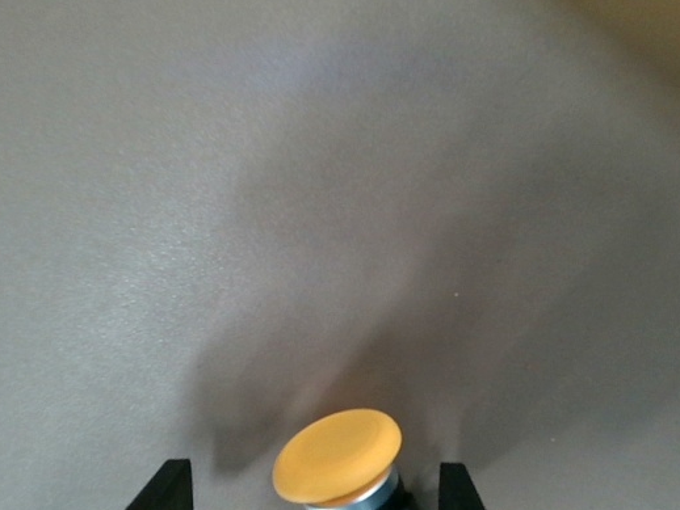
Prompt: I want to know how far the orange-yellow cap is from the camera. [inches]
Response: 5.5

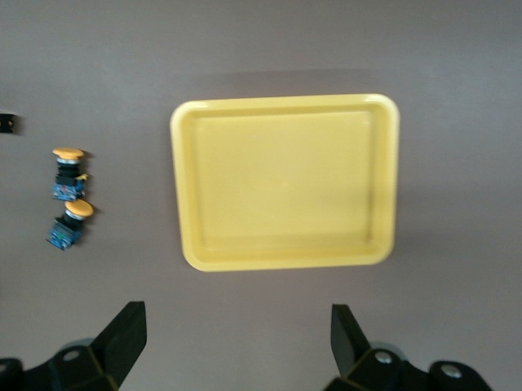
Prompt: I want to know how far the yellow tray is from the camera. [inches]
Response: 19.9

